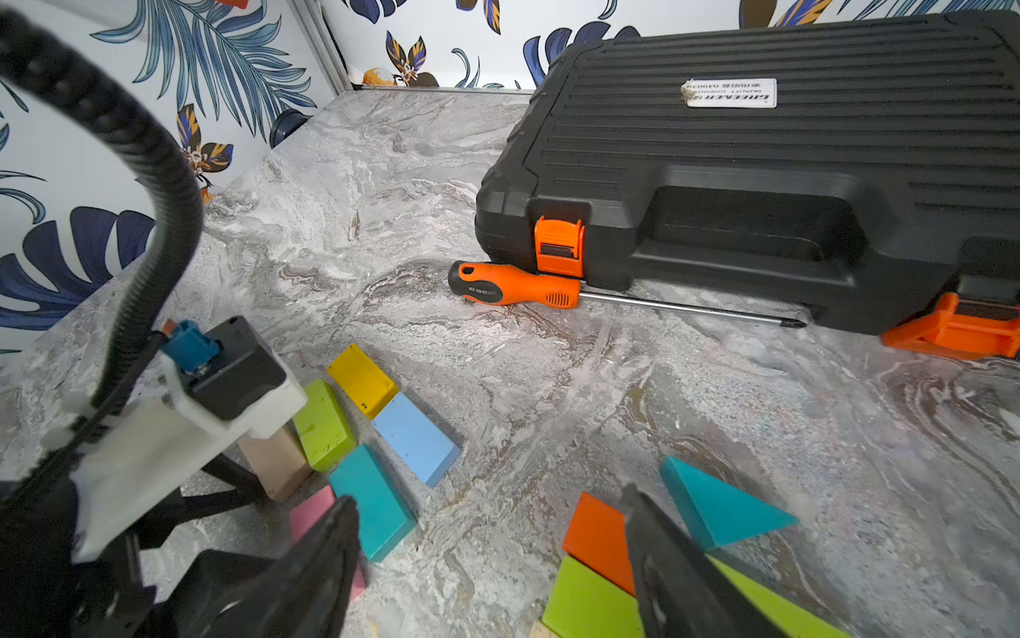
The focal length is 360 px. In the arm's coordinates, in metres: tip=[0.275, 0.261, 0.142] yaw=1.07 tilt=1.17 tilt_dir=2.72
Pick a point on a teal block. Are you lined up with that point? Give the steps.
Teal block: at (724, 514)
Spot straight below the gripper: (539, 574)
Gap right in the image: about 0.092 m
Gap up in the image: about 0.018 m
Image right, in the arm's axes = (cos(yaw), sin(yaw)) = (cos(1.07), sin(1.07)) = (0.480, 0.877)
Image up, in the arm's axes = (-sin(yaw), cos(yaw)) = (-0.877, 0.480)
Move = gap right * image right + gap up * image up = 0.092 * (0.480, 0.877) + 0.018 * (-0.877, 0.480) = (0.028, 0.089) m
Target = tip + move = (0.275, 0.261) + (0.028, 0.089) = (0.303, 0.350) m
Length of the move = sqrt(0.028^2 + 0.089^2) = 0.093 m
Lined up (within 0.02 m)? 0.093 >= 0.02, so no
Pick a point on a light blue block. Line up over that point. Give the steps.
Light blue block: at (412, 435)
Spot straight below the gripper: (539, 574)
Gap right in the image: about -0.080 m
Gap up in the image: about 0.073 m
Image right, in the arm's axes = (cos(yaw), sin(yaw)) = (cos(1.07), sin(1.07)) = (0.480, 0.877)
Image up, in the arm's axes = (-sin(yaw), cos(yaw)) = (-0.877, 0.480)
Move = gap right * image right + gap up * image up = -0.080 * (0.480, 0.877) + 0.073 * (-0.877, 0.480) = (-0.102, -0.035) m
Target = tip + move = (0.275, 0.261) + (-0.102, -0.035) = (0.173, 0.226) m
Length of the move = sqrt((-0.102)^2 + (-0.035)^2) = 0.108 m
Already lined up (within 0.02 m)? 0.108 >= 0.02, so no
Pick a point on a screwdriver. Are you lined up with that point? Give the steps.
Screwdriver: at (497, 284)
Spot straight below the gripper: (539, 574)
Gap right in the image: about -0.017 m
Gap up in the image: about 0.174 m
Image right, in the arm's axes = (cos(yaw), sin(yaw)) = (cos(1.07), sin(1.07)) = (0.480, 0.877)
Image up, in the arm's axes = (-sin(yaw), cos(yaw)) = (-0.877, 0.480)
Move = gap right * image right + gap up * image up = -0.017 * (0.480, 0.877) + 0.174 * (-0.877, 0.480) = (-0.161, 0.069) m
Target = tip + move = (0.275, 0.261) + (-0.161, 0.069) = (0.114, 0.330) m
Length of the move = sqrt((-0.161)^2 + 0.069^2) = 0.175 m
Lined up (within 0.02 m)? 0.175 >= 0.02, so no
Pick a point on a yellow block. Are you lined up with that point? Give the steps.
Yellow block: at (366, 384)
Spot straight below the gripper: (539, 574)
Gap right in the image: about -0.122 m
Gap up in the image: about 0.113 m
Image right, in the arm's axes = (cos(yaw), sin(yaw)) = (cos(1.07), sin(1.07)) = (0.480, 0.877)
Image up, in the arm's axes = (-sin(yaw), cos(yaw)) = (-0.877, 0.480)
Move = gap right * image right + gap up * image up = -0.122 * (0.480, 0.877) + 0.113 * (-0.877, 0.480) = (-0.158, -0.053) m
Target = tip + move = (0.275, 0.261) + (-0.158, -0.053) = (0.117, 0.208) m
Length of the move = sqrt((-0.158)^2 + (-0.053)^2) = 0.167 m
Lined up (within 0.02 m)? 0.167 >= 0.02, so no
